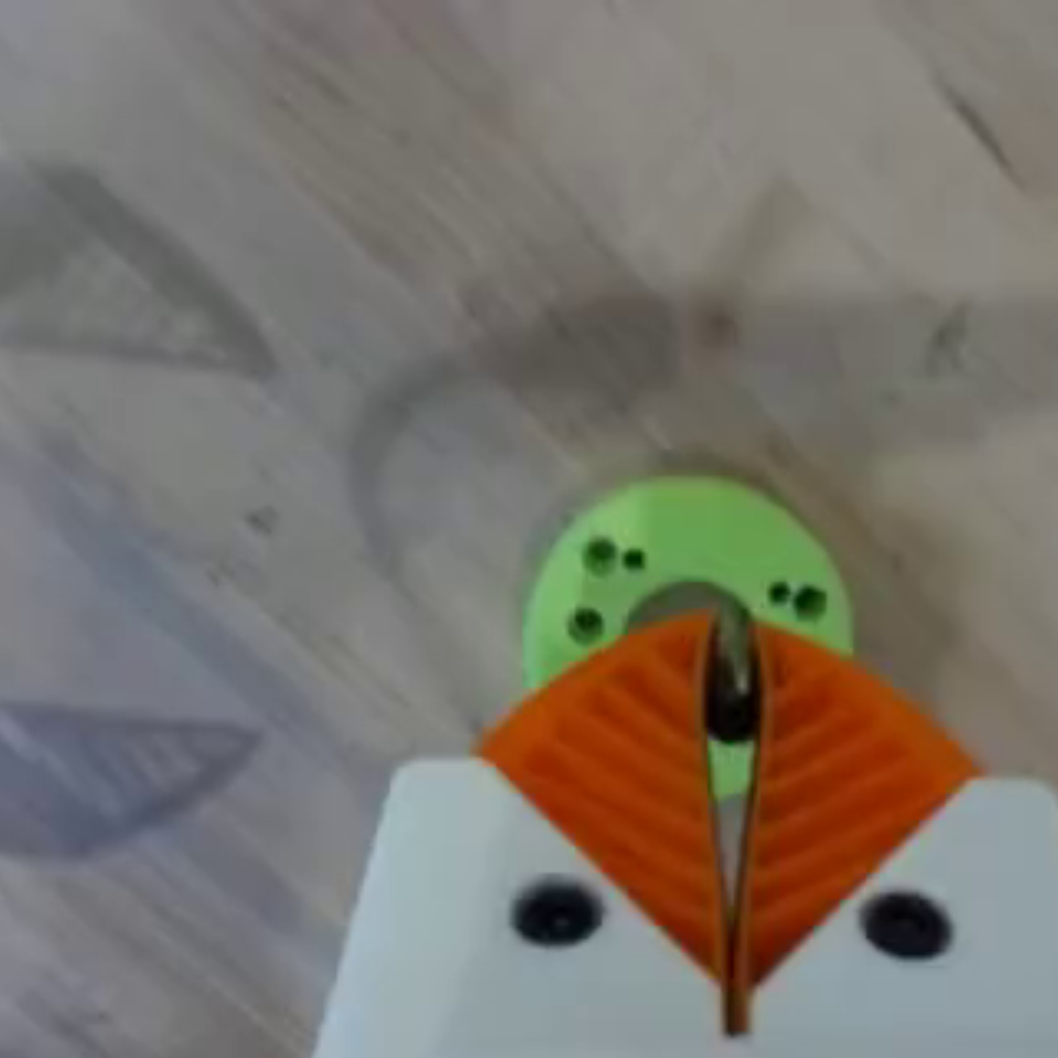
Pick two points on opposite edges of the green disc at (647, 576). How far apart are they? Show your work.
Physical size ≈ 7.8 cm
Edge pixels: (534, 590), (830, 556)
Apparent size = √((830 - 534)² + (590 - 556)²) = 298 px
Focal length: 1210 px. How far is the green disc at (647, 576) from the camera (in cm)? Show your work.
Distance from the camera = focal length × physical size / apparent size = 1210 × 7.8 / 298 = 31.7 cm
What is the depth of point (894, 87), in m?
0.309
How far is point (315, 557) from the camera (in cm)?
32.9
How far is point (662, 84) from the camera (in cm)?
30.6
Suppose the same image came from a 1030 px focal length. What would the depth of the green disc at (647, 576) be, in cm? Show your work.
Distance from the camera = focal length × physical size / apparent size = 1030 × 7.8 / 298 = 27.0 cm
